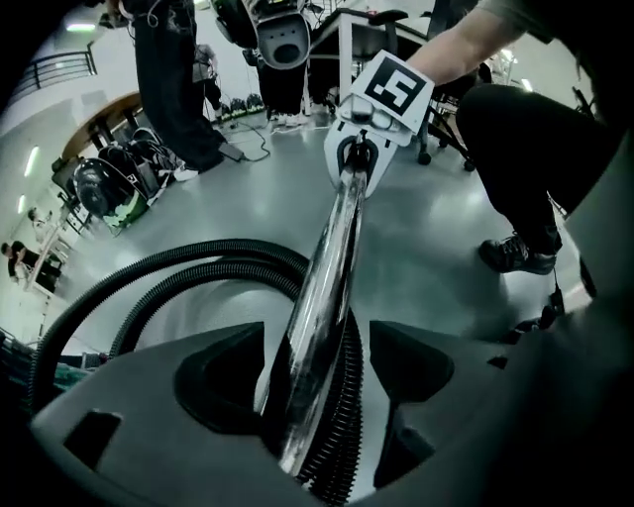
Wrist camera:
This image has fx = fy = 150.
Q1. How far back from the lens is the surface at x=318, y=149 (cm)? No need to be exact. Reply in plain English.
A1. Roughly 66 cm.

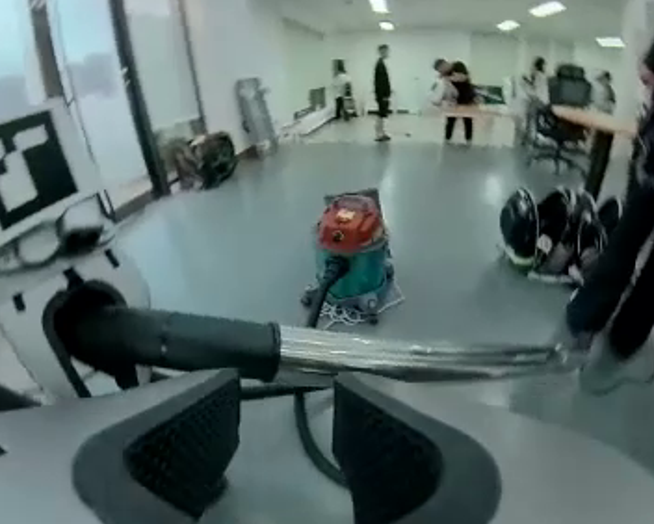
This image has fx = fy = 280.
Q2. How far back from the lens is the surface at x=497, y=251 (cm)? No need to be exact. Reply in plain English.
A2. Roughly 157 cm.

